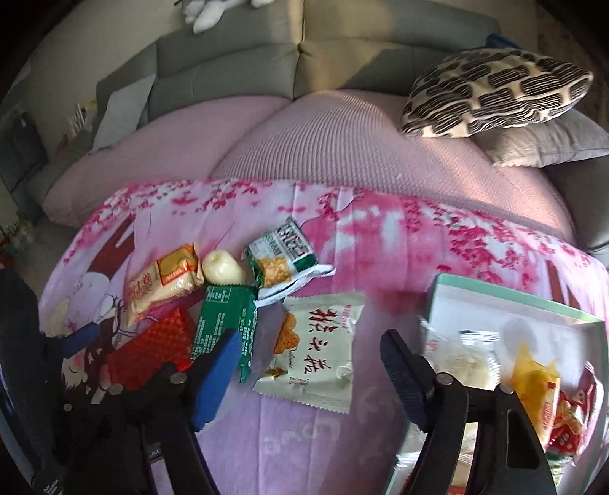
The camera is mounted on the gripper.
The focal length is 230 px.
Operator: Distance from camera to the pink cartoon-print cloth at (380, 248): does it exceed 10 cm?
Robot: yes
Operator: distance camera the pink sofa seat at (342, 144)
(in cm) No need to be exact.
Robot: approx. 33 cm
Operator: Distance of pixel (149, 211) from the lens (cm)? No need to be exact.
Robot: approx. 28 cm
Operator: quick q: pixel (448, 168) under 18 cm from the cam?
Robot: no
Operator: Depth reading at pixel (429, 237) (cm)? No need to be exact.
Robot: approx. 22 cm
Operator: Please report the distance between the lens and pixel (131, 344). (in cm) No need to be exact.
Robot: approx. 17 cm
Operator: Pixel (325, 308) further away than pixel (267, 170)?
Robot: no
